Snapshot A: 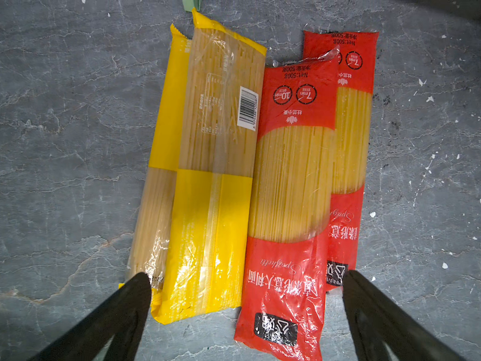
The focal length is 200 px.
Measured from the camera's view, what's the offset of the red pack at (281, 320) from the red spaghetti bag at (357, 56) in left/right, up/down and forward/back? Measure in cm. left 9.5 cm, down 25.3 cm, back 4.3 cm
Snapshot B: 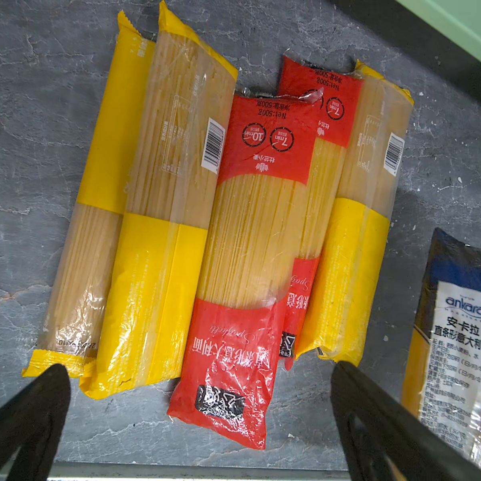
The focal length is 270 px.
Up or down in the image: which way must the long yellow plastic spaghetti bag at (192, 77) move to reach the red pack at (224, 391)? down
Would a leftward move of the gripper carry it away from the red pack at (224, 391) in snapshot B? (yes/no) yes
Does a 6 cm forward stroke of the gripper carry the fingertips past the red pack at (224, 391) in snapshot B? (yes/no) no
